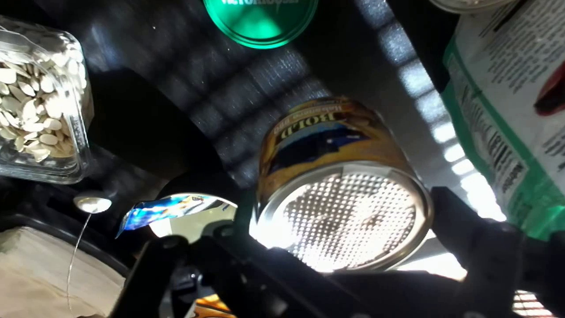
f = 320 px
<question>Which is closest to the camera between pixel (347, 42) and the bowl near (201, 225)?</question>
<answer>pixel (347, 42)</answer>
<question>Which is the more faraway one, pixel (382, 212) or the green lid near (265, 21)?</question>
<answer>the green lid near (265, 21)</answer>
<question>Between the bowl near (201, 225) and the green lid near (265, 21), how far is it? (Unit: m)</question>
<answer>0.250m</answer>
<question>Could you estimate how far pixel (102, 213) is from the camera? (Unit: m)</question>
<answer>0.455m</answer>
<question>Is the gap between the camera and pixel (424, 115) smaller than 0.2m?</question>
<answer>no</answer>
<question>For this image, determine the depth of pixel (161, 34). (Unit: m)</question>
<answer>0.270m</answer>
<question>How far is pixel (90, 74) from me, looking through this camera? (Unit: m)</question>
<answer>0.298m</answer>
